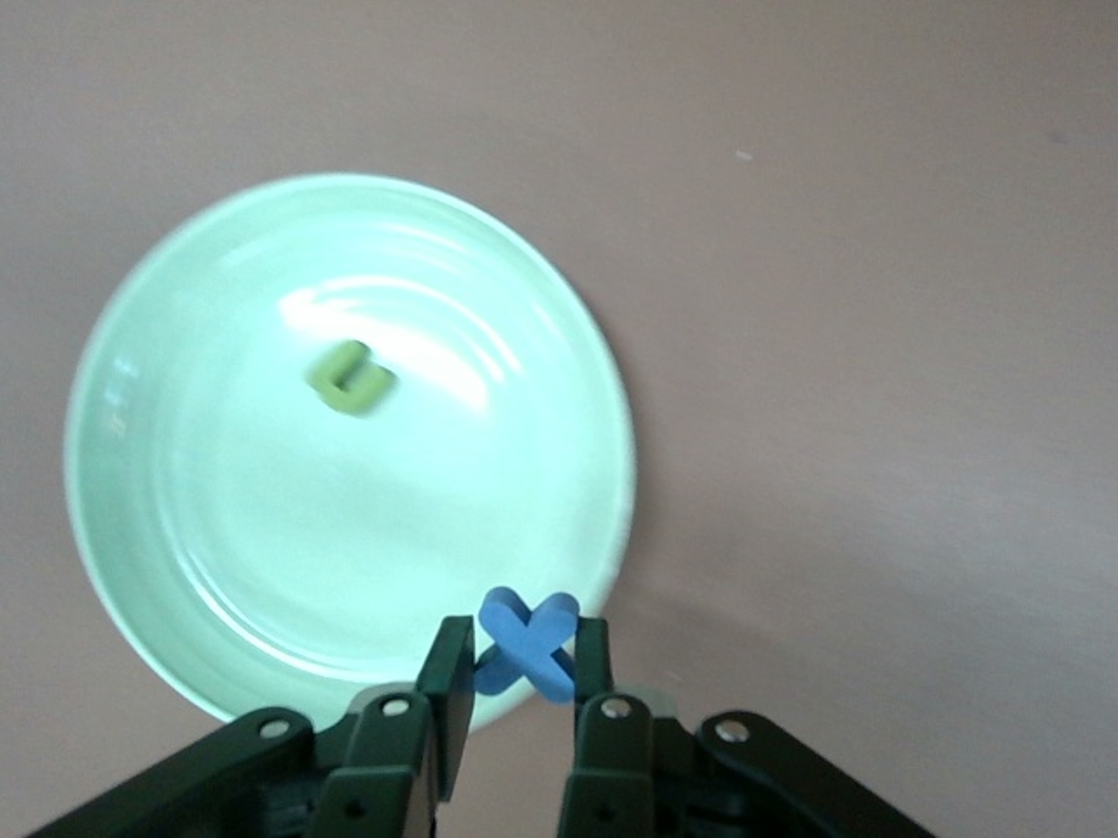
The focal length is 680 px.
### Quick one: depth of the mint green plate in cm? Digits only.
25.5

